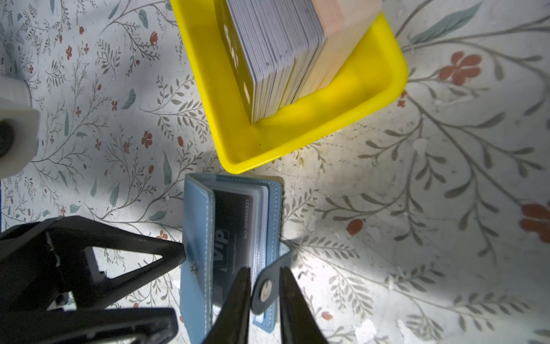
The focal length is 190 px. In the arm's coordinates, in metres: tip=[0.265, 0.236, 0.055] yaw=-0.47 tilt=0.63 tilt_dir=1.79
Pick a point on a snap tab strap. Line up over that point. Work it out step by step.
Snap tab strap: pixel (266, 290)
Where the gripper would land: (267, 279)
Error right in the image: about -0.002 m
Error up in the image: about -0.007 m
Image right, in the arm's axes = (cos(yaw), sin(yaw)) = (cos(-0.47), sin(-0.47)) = (0.892, -0.453)
Image up, in the arm's axes = (-sin(yaw), cos(yaw)) = (0.453, 0.892)
Move = error right * image right + error up * image up = -0.002 * (0.892, -0.453) + (-0.007) * (0.453, 0.892) = (-0.005, -0.005) m
Target = tip + move = (0.265, 0.236) + (-0.005, -0.005) = (0.260, 0.231) m
Distance to move = sqrt((-0.005)^2 + (-0.005)^2) = 0.007 m
Lined up before the move (within 0.02 m)? 0.007 < 0.02, so yes
